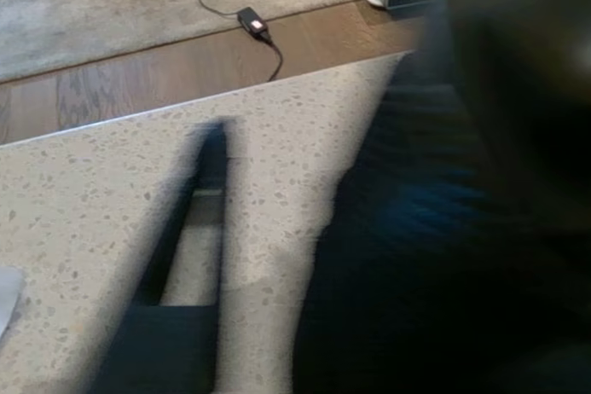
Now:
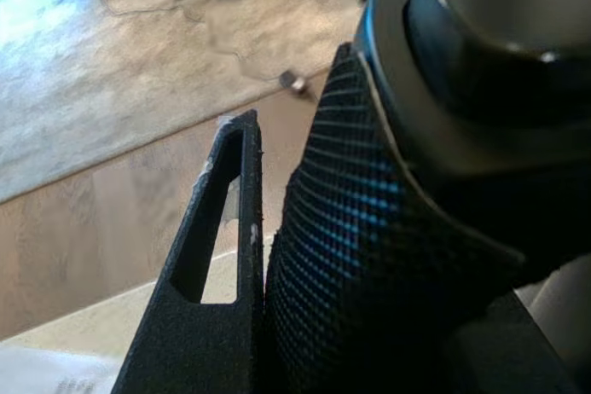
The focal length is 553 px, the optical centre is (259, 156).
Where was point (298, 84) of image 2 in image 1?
[256, 23]
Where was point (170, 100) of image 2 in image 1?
[112, 21]
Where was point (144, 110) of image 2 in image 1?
[81, 28]
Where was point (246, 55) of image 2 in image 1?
out of view
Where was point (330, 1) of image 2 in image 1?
out of view
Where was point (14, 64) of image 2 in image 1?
out of view
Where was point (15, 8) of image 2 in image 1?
out of view
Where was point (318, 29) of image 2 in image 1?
out of view
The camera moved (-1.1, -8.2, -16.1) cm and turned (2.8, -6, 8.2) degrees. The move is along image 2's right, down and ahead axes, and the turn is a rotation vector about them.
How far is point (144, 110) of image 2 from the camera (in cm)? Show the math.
In image 1: (81, 28)
Lens distortion: small
Corrected for the turn = (81, 28) rotated by (-2.8, 6, -8.2) degrees = (130, 81)
Shift in y = 81 - 110 = -29 px
Pixels from centre = 81 - 156 = -75 px
Depth = (focal length · move down - pixels from centre · move ahead) / shift = (553 · (-8.2) - (-75) · (-16.1)) / (-29) = (-4534.6 - 1207.5) / (-29) = -5742.1 / (-29) = 198.0 cm
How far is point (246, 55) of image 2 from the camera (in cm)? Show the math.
In image 1: out of view, so can't triangulate
Depth ≈ 201.6 cm
